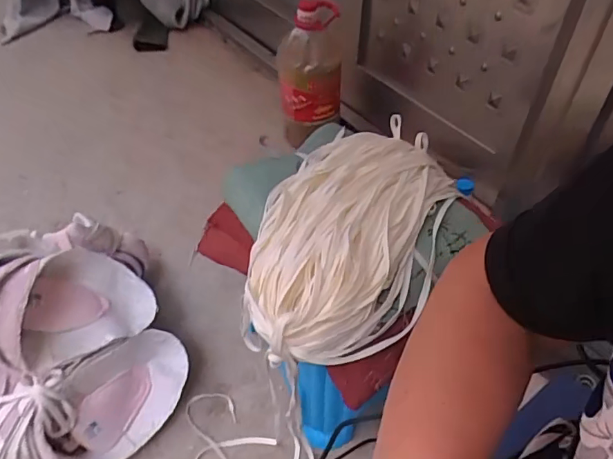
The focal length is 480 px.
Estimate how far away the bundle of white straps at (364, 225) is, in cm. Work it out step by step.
Edge pixels: (394, 114), (317, 364)
Physical size ≈ 34.6 cm
Size in the image = sqrt((394 - 317)^2 + (364 - 114)^2) = 262 px
Depth = focal length * physical size / size in the image = 480 * 34.6 / 262 = 63.4 cm
